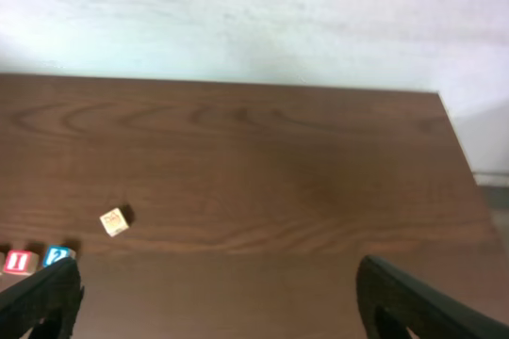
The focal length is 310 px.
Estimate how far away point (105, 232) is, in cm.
49.0
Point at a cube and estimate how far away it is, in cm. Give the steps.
Location: (113, 219)
Edges: (108, 212), (119, 232)
Apparent size = √((119 - 108)² + (232 - 212)²) = 23 px
Physical size ≈ 3.5 cm
Distance from the camera = focal length · physical size / apparent size = 310 · 3.5 / 23 = 47.2 cm
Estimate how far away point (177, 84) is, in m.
0.630
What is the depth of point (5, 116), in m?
0.565
